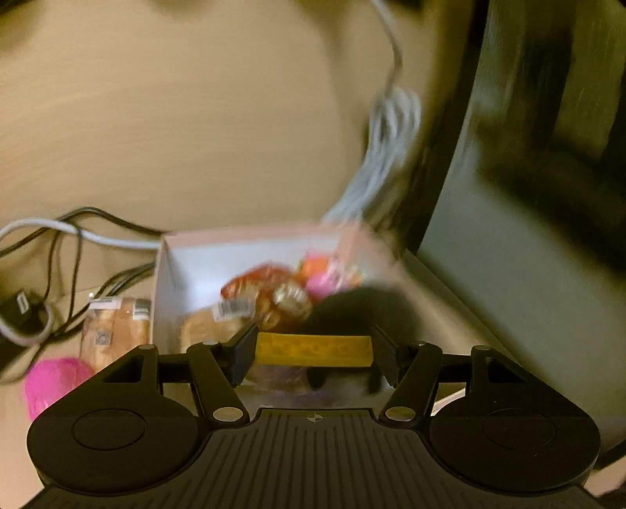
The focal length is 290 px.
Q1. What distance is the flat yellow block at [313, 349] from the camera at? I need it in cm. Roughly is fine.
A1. The camera is 14 cm from the flat yellow block at [313, 349].

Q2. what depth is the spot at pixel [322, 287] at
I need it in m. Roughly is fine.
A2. Around 0.26 m.

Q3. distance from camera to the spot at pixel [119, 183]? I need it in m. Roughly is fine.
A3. Approximately 0.21 m.

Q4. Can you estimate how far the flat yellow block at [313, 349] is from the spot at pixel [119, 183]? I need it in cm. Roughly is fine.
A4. Straight line: 21 cm.

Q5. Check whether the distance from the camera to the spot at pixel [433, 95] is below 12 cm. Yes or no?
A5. no

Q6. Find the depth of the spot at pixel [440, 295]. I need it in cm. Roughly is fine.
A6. Looks like 31 cm.

